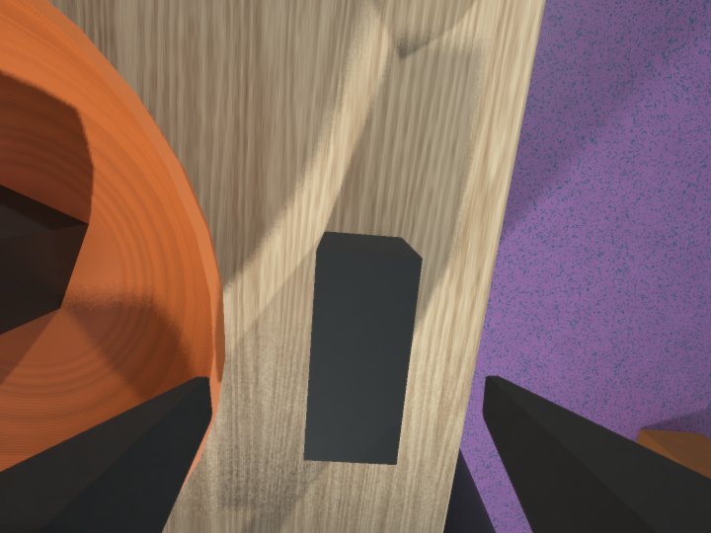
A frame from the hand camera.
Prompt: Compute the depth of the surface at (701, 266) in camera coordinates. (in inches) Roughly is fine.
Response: Approx. 40 inches.

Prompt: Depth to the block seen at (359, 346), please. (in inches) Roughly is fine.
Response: Approx. 4 inches.

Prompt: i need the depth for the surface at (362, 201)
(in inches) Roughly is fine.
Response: Approx. 6 inches.

